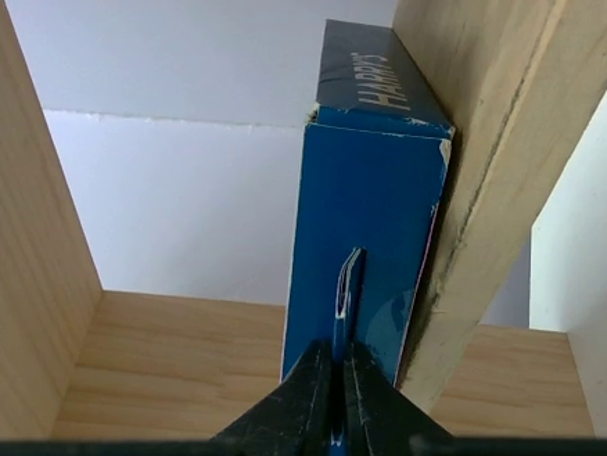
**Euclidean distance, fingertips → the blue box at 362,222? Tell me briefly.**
That's about 1.5in.

